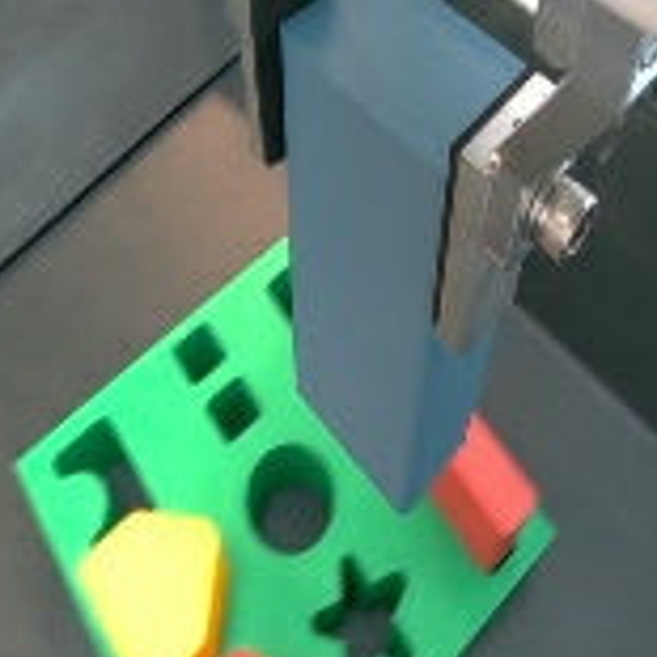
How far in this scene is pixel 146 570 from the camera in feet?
1.059

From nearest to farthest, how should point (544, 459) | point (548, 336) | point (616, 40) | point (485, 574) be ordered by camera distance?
point (616, 40) < point (485, 574) < point (544, 459) < point (548, 336)

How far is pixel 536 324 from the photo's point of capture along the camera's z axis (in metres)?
0.496

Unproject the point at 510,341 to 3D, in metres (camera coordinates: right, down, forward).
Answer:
(0.136, 0.007, 0.491)

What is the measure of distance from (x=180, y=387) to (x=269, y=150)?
0.921ft

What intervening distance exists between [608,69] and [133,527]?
29.4 centimetres

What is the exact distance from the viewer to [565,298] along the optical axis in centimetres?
47.2

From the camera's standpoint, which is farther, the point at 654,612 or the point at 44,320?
the point at 44,320

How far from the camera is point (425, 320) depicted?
14.4 centimetres

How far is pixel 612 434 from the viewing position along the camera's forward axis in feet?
1.510

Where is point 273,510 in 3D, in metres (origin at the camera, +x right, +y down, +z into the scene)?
(-0.036, 0.090, 0.434)

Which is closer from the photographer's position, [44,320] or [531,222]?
[531,222]

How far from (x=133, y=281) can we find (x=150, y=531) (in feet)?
0.713

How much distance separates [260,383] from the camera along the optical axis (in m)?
0.421

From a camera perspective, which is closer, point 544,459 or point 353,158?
point 353,158

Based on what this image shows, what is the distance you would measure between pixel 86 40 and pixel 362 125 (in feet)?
1.576

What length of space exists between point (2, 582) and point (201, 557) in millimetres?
177

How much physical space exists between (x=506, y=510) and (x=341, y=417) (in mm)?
168

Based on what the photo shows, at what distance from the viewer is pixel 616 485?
445mm

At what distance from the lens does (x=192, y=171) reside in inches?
21.87

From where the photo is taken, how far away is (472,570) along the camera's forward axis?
1.221 ft

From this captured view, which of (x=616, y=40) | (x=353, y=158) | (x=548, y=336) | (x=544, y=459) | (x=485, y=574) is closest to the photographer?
(x=616, y=40)

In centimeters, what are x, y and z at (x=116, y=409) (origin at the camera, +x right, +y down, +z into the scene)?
(-13.2, 3.8, 41.4)
